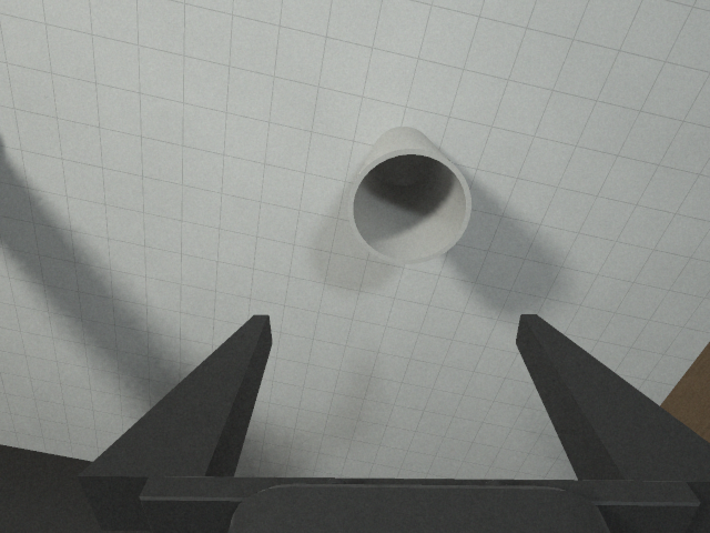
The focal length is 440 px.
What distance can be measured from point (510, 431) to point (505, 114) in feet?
1.093

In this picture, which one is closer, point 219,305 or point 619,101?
point 619,101

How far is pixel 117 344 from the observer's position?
1.470 ft

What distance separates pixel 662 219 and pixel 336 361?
12.20 inches

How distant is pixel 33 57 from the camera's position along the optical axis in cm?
31.9

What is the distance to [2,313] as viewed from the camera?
1.434 feet

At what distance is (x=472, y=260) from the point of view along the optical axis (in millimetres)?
378

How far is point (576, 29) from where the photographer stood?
0.291m

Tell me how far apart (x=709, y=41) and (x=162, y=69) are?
1.232 feet

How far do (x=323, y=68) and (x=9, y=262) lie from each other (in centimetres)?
34.3

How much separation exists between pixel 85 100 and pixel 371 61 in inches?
8.56

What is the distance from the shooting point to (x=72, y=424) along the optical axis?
511 millimetres

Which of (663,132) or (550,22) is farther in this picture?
(663,132)

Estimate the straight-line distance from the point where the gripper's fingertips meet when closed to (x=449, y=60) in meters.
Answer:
0.220

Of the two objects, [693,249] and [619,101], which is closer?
[619,101]

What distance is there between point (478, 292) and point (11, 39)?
41.1 centimetres

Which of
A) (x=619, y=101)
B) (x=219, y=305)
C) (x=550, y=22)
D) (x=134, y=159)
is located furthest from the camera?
(x=219, y=305)

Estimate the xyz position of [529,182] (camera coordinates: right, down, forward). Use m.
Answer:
(0.137, -0.065, 0.342)

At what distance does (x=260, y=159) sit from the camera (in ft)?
1.135

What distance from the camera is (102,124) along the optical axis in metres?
0.340

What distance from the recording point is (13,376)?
0.479m

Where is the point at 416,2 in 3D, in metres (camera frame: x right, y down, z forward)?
(0.041, -0.174, 0.289)

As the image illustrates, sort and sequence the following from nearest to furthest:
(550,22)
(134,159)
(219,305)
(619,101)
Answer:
1. (550,22)
2. (619,101)
3. (134,159)
4. (219,305)

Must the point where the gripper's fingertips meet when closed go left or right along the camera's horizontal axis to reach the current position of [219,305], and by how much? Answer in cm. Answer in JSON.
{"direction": "left", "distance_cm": 14.4}

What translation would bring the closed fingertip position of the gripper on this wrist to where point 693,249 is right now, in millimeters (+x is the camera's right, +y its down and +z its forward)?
(264, -38, 190)

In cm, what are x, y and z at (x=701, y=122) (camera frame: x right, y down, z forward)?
(24.9, -10.3, 31.4)
